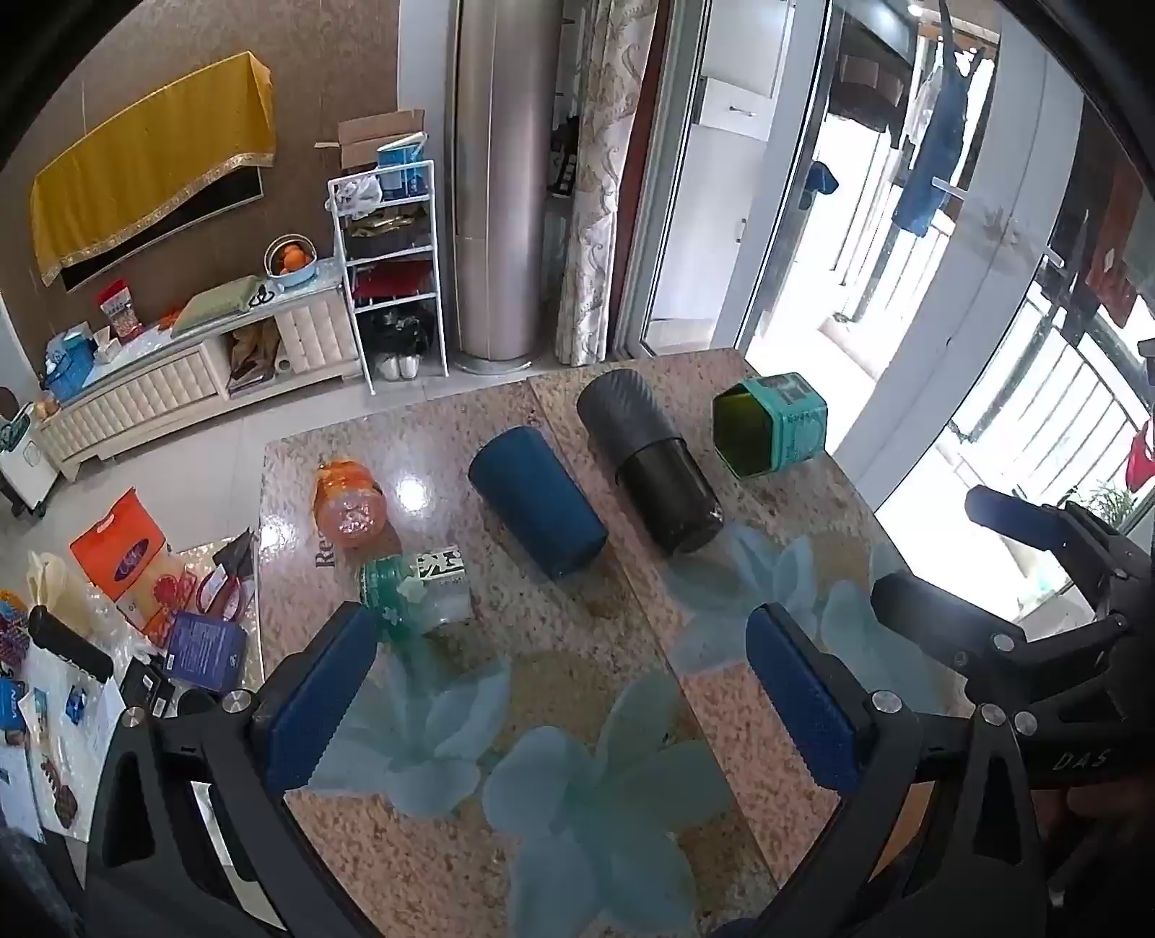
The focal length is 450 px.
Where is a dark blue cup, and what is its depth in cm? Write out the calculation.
Location: (515, 470)
Edge pixels: (506, 525), (572, 479)
Size in pixels = sqrt((572 - 506)^2 + (525 - 479)^2) = 80 px
Physical size ≈ 6.6 cm
Depth = focal length * physical size / size in pixels = 450 * 6.6 / 80 = 37.1 cm
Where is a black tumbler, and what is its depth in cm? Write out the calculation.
Location: (643, 447)
Edge pixels: (617, 481), (684, 440)
Size in pixels = sqrt((684 - 617)^2 + (481 - 440)^2) = 79 px
Physical size ≈ 7.2 cm
Depth = focal length * physical size / size in pixels = 450 * 7.2 / 79 = 41.0 cm
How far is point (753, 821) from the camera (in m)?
0.252
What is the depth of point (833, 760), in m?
0.062
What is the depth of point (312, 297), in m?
1.324
